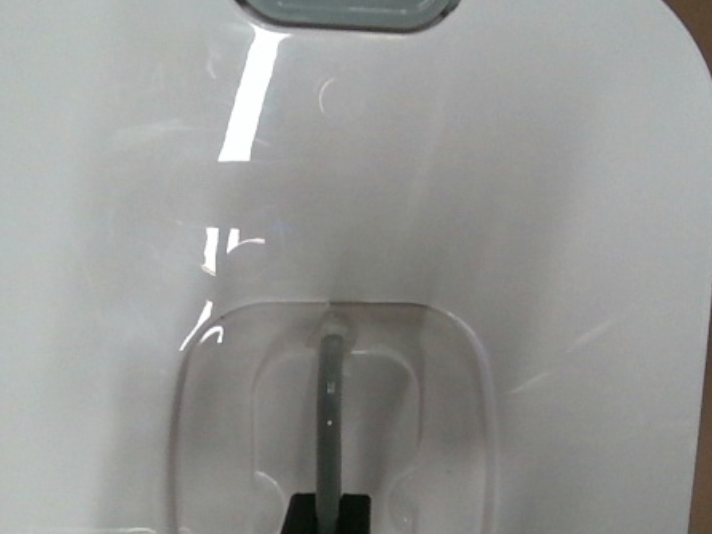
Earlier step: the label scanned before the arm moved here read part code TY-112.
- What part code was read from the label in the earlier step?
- The part code read from the label was TY-112.
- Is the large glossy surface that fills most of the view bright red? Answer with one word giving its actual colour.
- White
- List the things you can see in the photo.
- There is a glossy white surface, a clear rounded shape, a grey bar, a black piece, a grey-green rounded shape and some brown background.
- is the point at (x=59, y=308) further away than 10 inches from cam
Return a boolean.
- false
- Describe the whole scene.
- A glossy, pale surface with a rounded corner fills most of the view, with bright light reflections on its left side. A clear, rounded shape with a grey bar and a black piece is at the bottom, and part of a grey-green rounded shape shows at the top. Brown areas are visible along the right edge.
